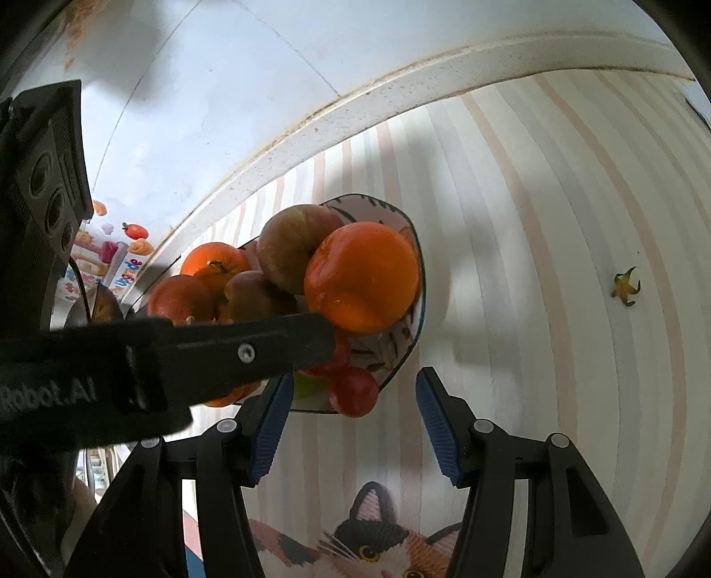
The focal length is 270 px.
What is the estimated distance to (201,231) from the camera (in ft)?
1.36

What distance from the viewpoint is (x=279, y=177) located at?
32.2cm

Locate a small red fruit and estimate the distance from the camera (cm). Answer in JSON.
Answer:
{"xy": [353, 391], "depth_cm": 12.8}

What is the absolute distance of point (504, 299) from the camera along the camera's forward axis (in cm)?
14.5

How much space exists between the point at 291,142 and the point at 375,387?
0.28 metres

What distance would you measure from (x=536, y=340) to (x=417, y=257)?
85 mm

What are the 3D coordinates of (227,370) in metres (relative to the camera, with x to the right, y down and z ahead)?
(-0.031, 0.017, 0.061)

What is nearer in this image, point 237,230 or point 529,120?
point 529,120

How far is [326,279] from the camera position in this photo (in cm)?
13.2

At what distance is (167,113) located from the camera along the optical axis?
0.665 feet

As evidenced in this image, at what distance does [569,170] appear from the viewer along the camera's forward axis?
0.13 meters

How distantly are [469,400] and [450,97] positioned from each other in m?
0.27

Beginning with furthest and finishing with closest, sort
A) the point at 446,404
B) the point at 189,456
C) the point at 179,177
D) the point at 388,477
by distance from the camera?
the point at 179,177 → the point at 388,477 → the point at 446,404 → the point at 189,456

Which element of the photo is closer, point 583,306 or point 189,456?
point 189,456

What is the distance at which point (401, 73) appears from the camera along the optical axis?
195mm

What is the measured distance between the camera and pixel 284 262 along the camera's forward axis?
0.546 feet

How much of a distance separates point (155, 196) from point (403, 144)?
37.6cm

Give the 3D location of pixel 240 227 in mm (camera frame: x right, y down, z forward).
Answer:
(-155, -102, 345)
